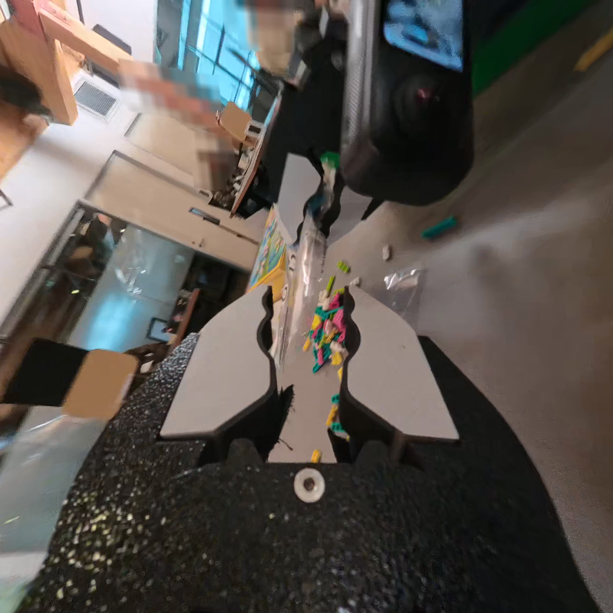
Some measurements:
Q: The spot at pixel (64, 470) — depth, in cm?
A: About 278.9 cm
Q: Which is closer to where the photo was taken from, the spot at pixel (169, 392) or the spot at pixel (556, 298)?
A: The spot at pixel (169, 392)
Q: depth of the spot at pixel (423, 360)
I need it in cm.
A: About 8.3 cm
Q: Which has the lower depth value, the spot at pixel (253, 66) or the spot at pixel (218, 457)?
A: The spot at pixel (218, 457)
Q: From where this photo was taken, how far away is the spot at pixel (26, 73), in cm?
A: About 289.5 cm
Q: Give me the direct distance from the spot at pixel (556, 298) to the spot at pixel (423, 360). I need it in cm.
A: About 13.0 cm
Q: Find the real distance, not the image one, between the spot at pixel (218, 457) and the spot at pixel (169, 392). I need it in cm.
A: About 2.2 cm
